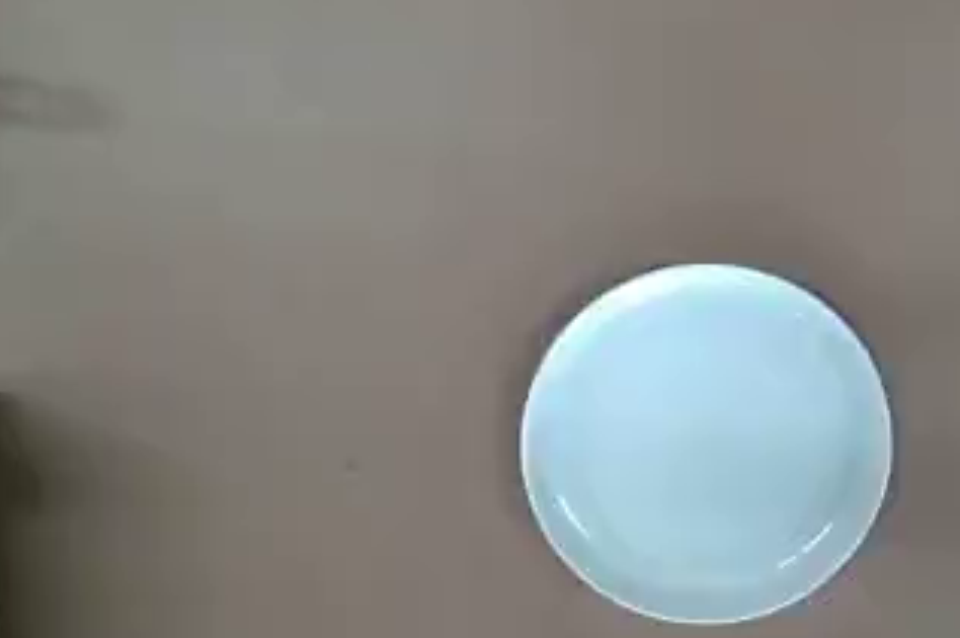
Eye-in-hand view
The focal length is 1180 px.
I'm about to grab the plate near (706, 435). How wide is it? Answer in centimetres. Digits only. 18.4
